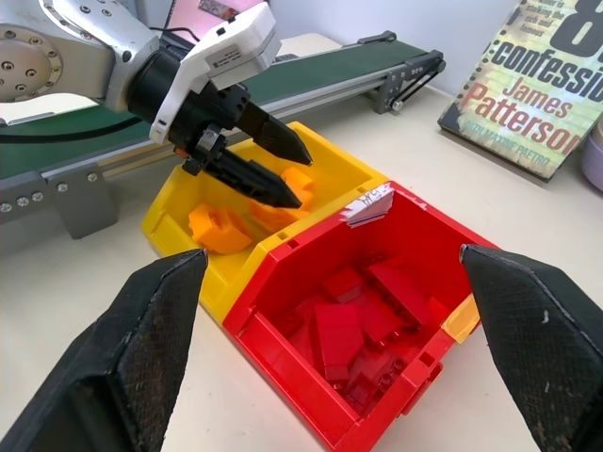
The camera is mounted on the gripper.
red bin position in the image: x=415, y=235
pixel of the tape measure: not in this picture
